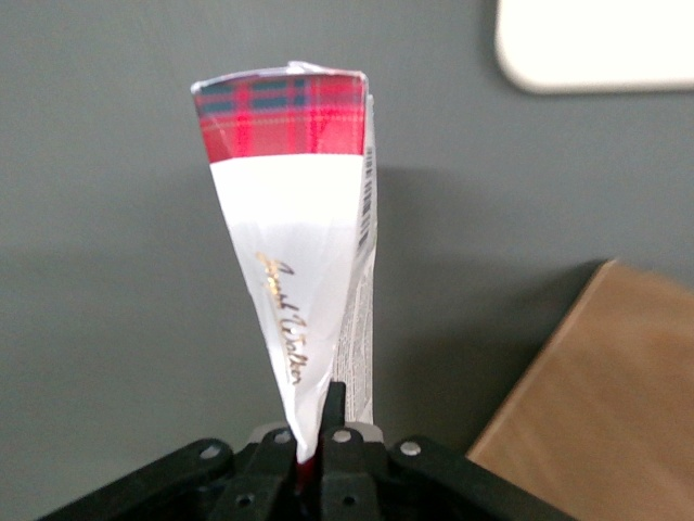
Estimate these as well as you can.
Give the depth of the surface at [372, 427] relative to the camera. Report lengths in centimetres. The depth is 13.3 cm.
How much extra depth does the surface at [206, 244] have over the surface at [257, 262], in centimetres? 20.8 cm more distance.
is the surface at [615, 190] nearer to camera compared to the box near [291, 217] no
Which is the more distant of the surface at [217, 167] and the surface at [131, 280]? The surface at [131, 280] is deeper.
What is the distance between the camera and the surface at [1, 338], in centimetres? Looks like 33.9 cm.
In the actual world, the surface at [1, 338] is how far from the box near [291, 217], in centimetres? I'd say 36.3 cm.
How much distance lies between the surface at [131, 280] and the surface at [206, 244], point to point, in centimetres? 6.8 cm
